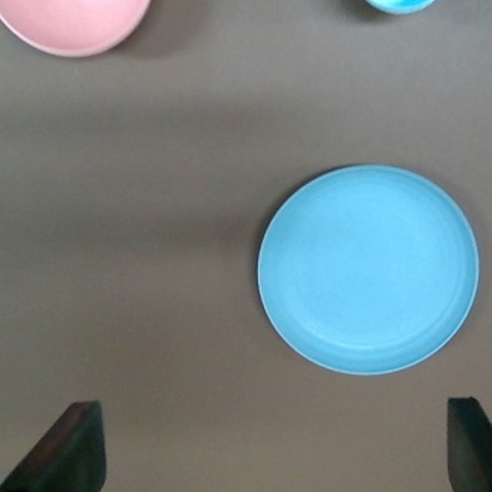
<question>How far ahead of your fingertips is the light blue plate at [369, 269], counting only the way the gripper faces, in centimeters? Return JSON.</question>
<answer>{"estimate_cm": 38.5}</answer>
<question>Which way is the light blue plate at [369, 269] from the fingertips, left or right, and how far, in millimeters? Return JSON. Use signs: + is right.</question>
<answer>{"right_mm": 64}</answer>
